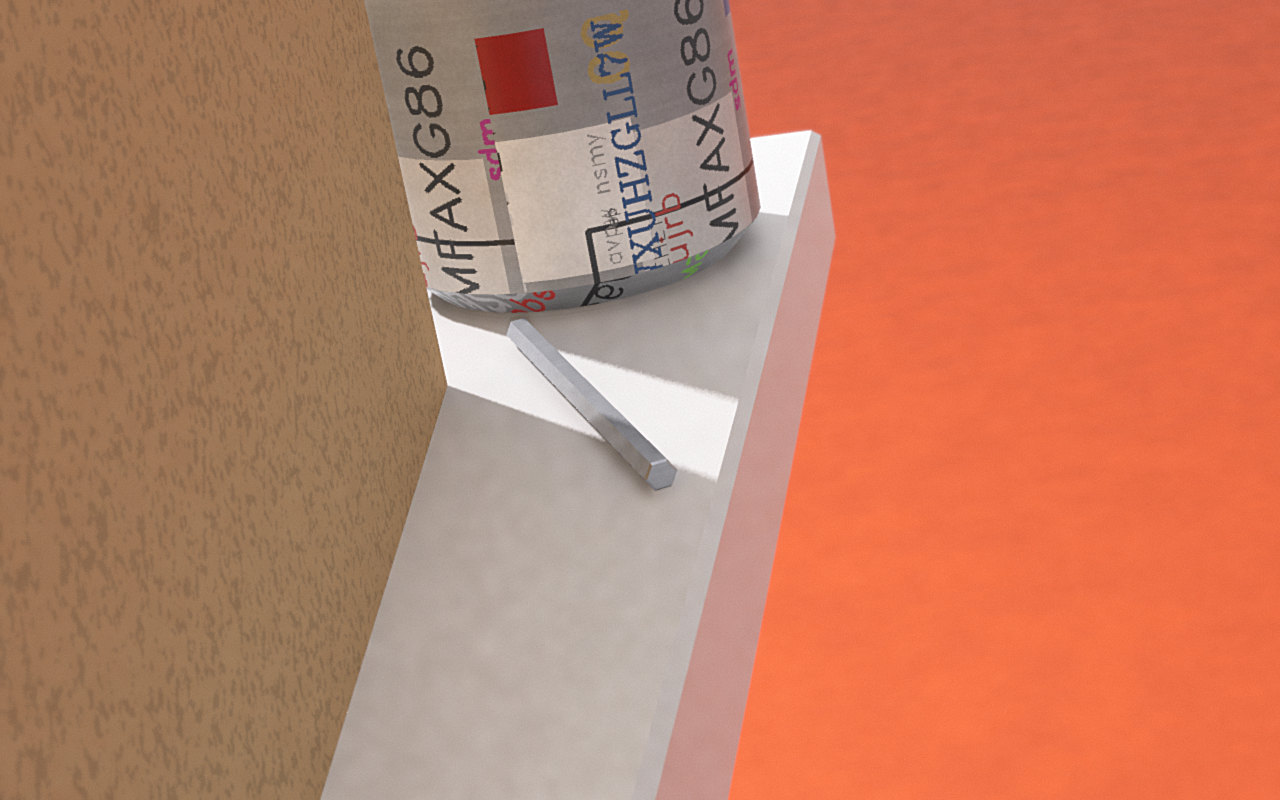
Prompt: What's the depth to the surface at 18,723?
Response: 0.161 m

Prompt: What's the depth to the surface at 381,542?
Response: 0.300 m

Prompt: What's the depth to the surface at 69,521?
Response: 0.178 m

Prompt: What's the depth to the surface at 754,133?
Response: 3.135 m

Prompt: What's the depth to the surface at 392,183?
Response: 0.352 m

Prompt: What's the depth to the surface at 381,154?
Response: 0.346 m

